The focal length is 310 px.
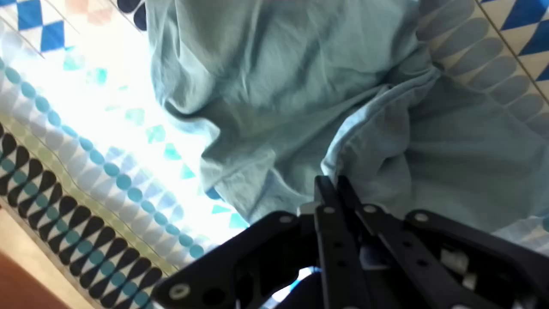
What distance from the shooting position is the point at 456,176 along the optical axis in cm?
26.0

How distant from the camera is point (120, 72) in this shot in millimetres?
291

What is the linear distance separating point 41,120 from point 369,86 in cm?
33.6

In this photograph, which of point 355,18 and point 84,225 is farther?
point 84,225

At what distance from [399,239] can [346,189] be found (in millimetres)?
52

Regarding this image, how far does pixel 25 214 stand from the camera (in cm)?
39.3

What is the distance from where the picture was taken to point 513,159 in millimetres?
254

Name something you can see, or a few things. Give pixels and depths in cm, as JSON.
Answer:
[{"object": "cloth", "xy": [266, 81], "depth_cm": 24.8}]

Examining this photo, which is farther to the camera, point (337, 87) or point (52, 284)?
point (52, 284)

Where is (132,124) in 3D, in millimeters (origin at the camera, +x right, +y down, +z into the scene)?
(-144, -32, 313)

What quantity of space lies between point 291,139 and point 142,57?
15.4cm

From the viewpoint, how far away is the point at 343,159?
16.6 cm

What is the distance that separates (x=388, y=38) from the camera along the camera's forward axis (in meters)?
0.217

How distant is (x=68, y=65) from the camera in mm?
300

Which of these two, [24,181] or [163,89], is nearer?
[163,89]

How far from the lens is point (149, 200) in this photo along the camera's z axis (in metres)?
0.354

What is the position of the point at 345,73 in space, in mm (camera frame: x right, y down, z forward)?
(53, -65, 243)

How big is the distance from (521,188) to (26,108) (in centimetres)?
47.7
